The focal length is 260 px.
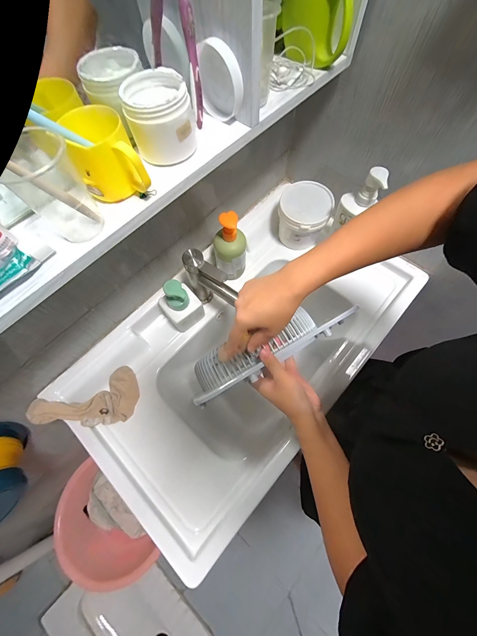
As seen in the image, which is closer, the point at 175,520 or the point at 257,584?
the point at 175,520

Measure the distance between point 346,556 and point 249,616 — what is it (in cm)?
111.4

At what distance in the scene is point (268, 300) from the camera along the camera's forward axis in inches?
11.91

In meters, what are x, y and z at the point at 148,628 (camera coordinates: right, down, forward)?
(-0.375, 1.289, 1.063)

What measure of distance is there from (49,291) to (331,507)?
408mm

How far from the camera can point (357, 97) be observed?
469mm

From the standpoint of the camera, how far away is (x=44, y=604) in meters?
1.02

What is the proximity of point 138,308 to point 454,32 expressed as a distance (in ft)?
2.25

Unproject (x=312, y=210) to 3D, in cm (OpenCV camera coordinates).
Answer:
(17.3, -24.9, 59.6)

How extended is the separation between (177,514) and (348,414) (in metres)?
0.36

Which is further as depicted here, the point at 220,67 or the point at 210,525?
the point at 210,525

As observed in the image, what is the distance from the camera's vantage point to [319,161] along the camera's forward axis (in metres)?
0.61

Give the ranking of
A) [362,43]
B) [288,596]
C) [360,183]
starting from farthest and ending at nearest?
[288,596] > [360,183] > [362,43]

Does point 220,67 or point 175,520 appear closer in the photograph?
point 220,67

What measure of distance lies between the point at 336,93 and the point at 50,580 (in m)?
1.87

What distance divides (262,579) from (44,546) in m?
0.88

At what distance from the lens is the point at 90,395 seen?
554 mm

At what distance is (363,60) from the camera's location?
42.2cm

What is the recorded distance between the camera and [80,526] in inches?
32.49

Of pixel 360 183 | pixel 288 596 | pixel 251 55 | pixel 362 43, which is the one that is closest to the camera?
pixel 251 55

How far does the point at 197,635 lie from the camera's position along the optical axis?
98.3 centimetres

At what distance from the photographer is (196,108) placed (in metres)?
0.34

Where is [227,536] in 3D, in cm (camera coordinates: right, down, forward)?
(-2.1, 40.3, 47.3)
